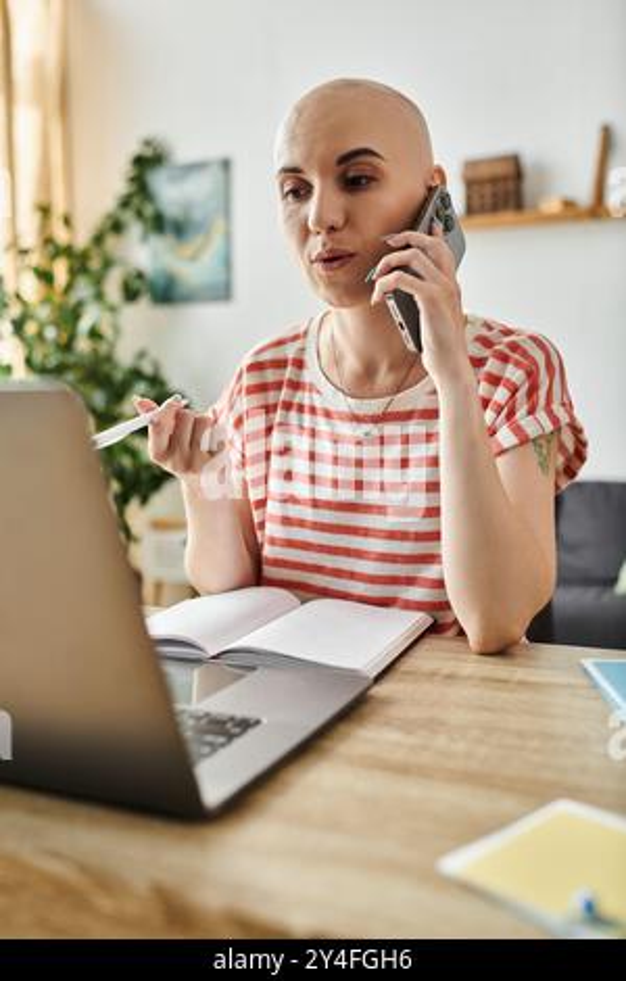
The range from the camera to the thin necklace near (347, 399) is 5.1 ft.
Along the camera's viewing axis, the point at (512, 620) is 4.3 ft out.
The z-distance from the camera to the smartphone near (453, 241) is 5.0 ft.
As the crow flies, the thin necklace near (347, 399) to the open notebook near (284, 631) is 1.2 ft.
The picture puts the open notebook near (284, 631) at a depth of 4.2 ft.
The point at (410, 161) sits 4.8 ft from the camera.
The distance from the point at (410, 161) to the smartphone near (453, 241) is 0.3 ft.
